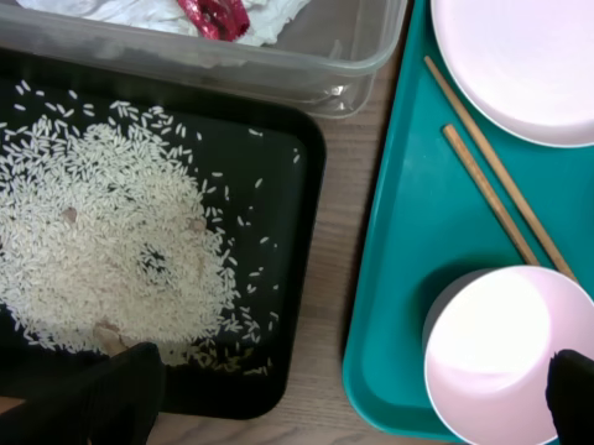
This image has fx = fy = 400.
(1) in my own camera frame should I move up or down so I'm pointing straight at the black tray seen at <8, 368>
Solution: Down.
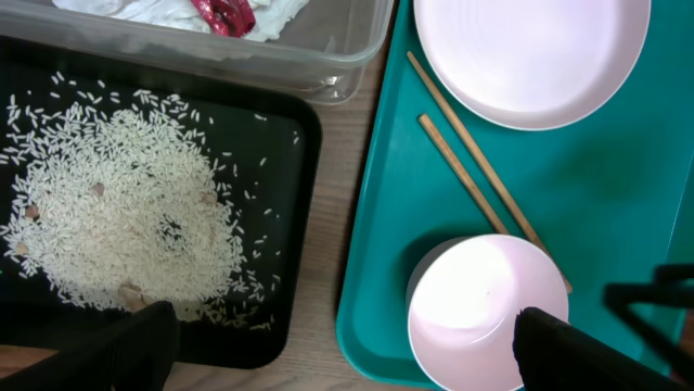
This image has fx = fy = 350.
(2) in my own camera frame should I move up or down so I'm pointing straight at the black tray seen at <41, 324>
Solution: Down.
